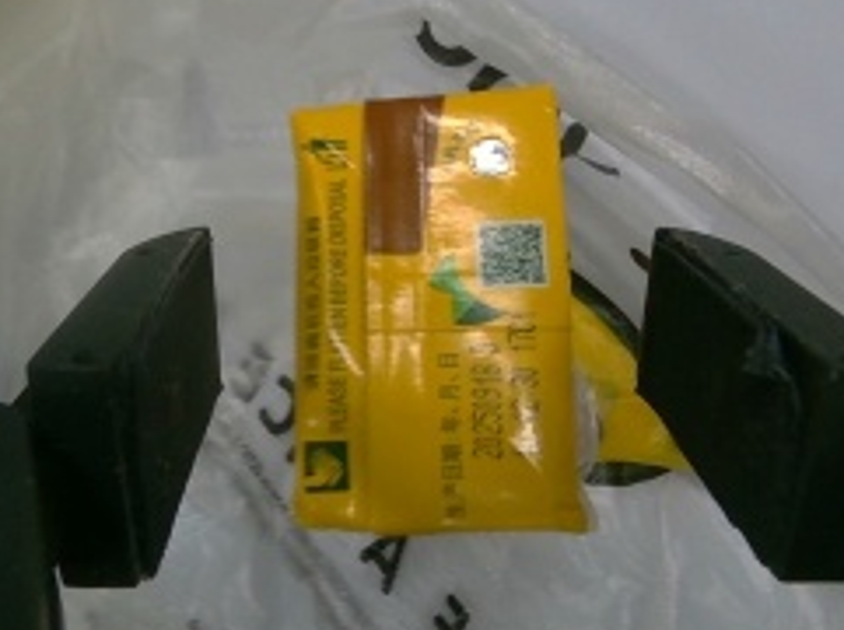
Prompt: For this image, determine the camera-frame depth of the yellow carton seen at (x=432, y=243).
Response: Its depth is about 10.8 cm.

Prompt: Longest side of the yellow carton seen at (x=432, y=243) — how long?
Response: My estimate is 6.1 cm.

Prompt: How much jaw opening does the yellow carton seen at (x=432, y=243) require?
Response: Approximately 3.8 cm.

